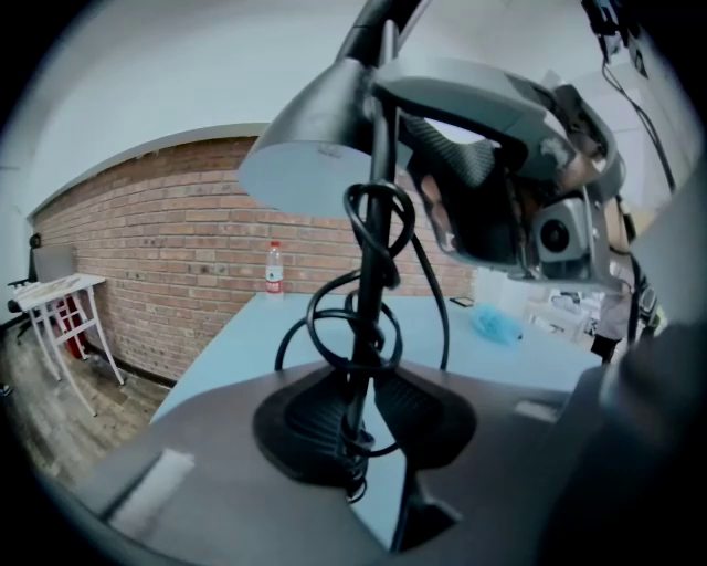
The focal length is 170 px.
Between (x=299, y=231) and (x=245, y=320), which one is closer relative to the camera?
(x=245, y=320)

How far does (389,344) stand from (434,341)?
0.469 feet

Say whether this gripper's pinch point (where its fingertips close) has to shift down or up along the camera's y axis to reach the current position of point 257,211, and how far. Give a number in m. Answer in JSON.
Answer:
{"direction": "up", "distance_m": 0.337}

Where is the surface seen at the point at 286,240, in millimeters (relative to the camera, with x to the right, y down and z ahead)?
(-282, -166, 666)

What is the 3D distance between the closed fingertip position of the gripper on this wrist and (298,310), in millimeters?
502

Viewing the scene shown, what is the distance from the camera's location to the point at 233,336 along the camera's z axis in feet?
1.18

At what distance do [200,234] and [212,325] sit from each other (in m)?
0.43

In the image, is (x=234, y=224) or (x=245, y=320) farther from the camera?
(x=234, y=224)

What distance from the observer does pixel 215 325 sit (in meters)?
0.67

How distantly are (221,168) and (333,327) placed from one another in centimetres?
80.2

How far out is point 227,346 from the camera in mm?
317

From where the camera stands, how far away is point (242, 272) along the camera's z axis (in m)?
0.65

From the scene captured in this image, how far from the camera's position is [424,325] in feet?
1.76

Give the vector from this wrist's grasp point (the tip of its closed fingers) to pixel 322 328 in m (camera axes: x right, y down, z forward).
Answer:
(-0.100, 0.091, 0.362)

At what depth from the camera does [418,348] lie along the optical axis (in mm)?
409

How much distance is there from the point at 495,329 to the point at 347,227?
683 mm

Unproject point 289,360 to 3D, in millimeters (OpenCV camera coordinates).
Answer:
(-136, 174, 324)

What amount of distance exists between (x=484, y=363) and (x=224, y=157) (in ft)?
3.85

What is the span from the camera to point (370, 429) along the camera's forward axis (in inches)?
7.69

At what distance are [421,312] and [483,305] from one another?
26.0 centimetres

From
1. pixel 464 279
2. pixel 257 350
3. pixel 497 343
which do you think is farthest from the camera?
pixel 464 279

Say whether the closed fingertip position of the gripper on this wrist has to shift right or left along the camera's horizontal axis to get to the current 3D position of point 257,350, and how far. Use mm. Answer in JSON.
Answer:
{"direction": "left", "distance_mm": 224}

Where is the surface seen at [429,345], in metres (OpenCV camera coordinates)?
(0.210, 0.184, 0.424)

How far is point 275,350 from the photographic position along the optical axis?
0.34m

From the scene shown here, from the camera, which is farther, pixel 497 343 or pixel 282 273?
pixel 282 273

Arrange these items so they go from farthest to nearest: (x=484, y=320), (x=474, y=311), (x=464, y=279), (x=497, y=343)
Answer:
1. (x=464, y=279)
2. (x=474, y=311)
3. (x=484, y=320)
4. (x=497, y=343)

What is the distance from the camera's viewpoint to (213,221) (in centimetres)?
57.3
